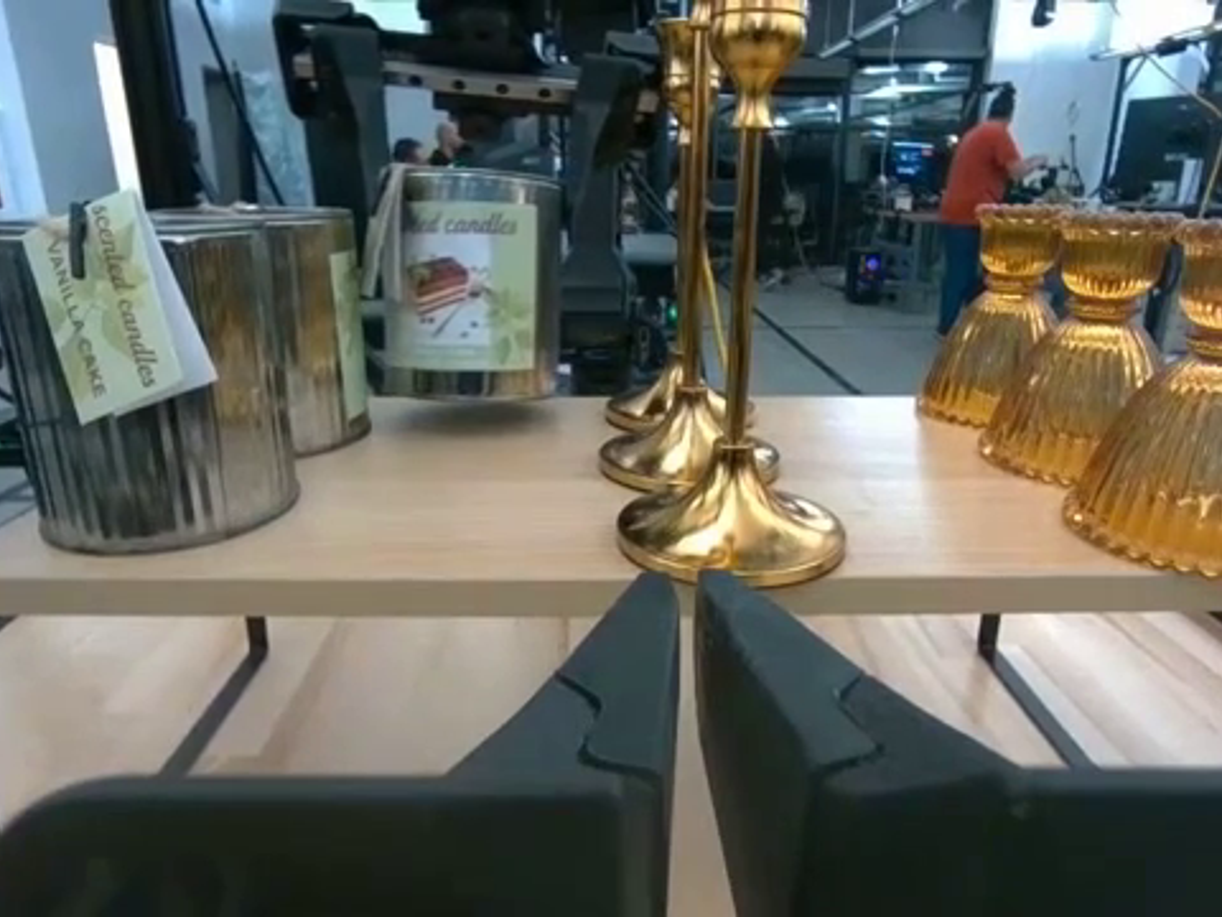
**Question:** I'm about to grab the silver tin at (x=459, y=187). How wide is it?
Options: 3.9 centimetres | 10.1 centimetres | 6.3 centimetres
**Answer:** 6.3 centimetres

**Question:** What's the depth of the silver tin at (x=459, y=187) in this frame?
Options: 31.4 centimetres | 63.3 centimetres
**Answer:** 31.4 centimetres

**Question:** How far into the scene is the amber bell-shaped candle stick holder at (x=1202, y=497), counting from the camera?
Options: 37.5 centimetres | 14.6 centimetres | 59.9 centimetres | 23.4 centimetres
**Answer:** 23.4 centimetres

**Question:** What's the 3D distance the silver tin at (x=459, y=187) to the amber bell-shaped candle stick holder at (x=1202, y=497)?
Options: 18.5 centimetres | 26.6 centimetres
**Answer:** 26.6 centimetres

